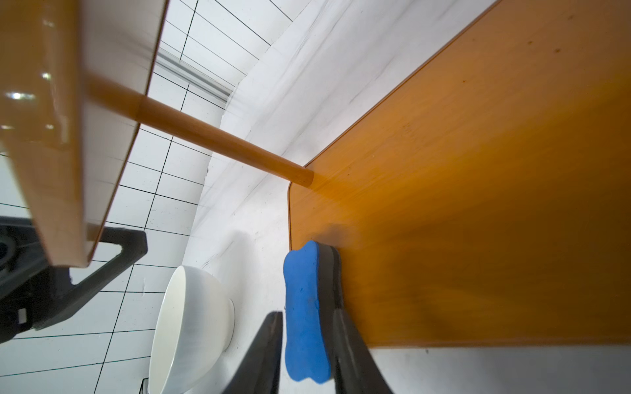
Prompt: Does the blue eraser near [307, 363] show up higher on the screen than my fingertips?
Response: No.

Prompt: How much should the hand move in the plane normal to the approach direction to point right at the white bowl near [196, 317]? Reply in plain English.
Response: To center the white bowl near [196, 317] on the tool axis, the gripper moves 4.2 inches to the left and 4.0 inches down.

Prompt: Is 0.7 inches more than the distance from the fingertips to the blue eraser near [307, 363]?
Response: no

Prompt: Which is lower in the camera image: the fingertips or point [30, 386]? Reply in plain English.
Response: Point [30, 386] is lower in the camera image.

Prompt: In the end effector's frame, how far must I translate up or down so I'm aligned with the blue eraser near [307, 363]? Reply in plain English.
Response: For the arm to point straight at the blue eraser near [307, 363], its up/down shift in the tool frame is 1.6 inches down.

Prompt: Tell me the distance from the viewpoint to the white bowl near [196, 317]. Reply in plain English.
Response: The estimated depth of the white bowl near [196, 317] from the camera is 8.3 inches.

